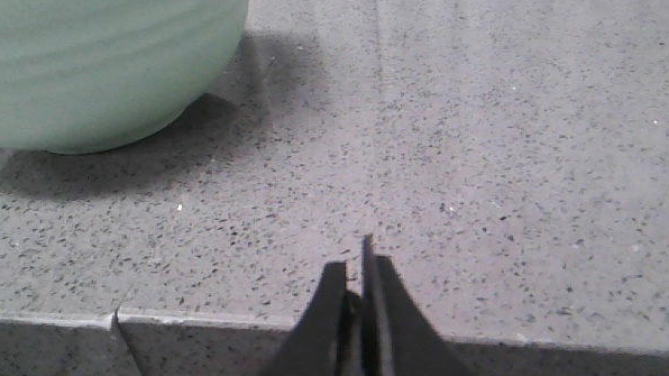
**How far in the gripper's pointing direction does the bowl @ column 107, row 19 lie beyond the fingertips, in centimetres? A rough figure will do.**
11 cm.

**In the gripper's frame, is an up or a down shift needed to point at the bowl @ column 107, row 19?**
Up.

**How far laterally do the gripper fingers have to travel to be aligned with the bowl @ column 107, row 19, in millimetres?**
Left: 93 mm.

